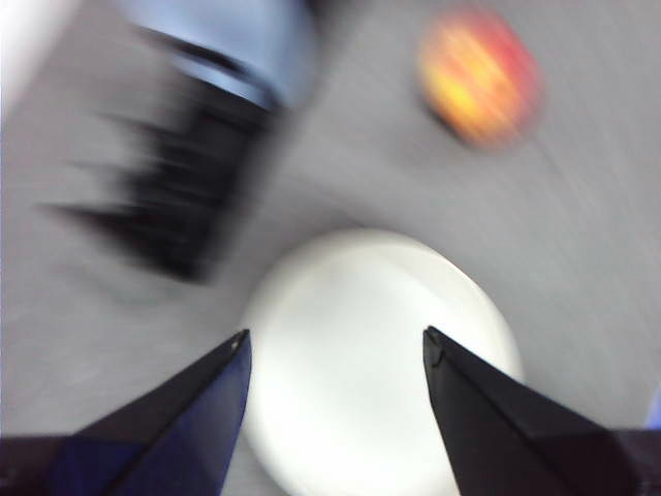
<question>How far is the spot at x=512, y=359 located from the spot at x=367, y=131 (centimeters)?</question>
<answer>22.7 cm</answer>
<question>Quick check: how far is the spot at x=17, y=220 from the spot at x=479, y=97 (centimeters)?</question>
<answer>52.8 cm</answer>
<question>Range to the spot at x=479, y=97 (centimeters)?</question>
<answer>33.3 cm</answer>
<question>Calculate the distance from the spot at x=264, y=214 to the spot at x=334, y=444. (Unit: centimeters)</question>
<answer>20.9 cm</answer>
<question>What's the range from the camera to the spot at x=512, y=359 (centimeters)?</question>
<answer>33.0 cm</answer>
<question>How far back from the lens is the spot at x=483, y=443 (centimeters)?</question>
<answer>9.2 cm</answer>
